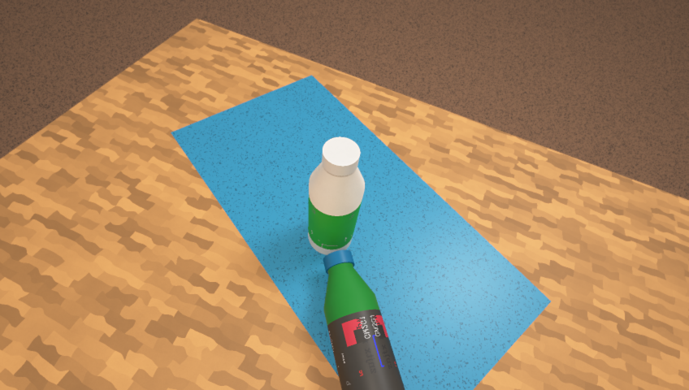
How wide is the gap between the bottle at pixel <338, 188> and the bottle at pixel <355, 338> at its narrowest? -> roughly 1.3 cm
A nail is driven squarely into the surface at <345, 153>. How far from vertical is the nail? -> roughly 0°
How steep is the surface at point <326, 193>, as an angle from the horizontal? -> roughly 67°
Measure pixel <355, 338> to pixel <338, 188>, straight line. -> roughly 12.6 cm
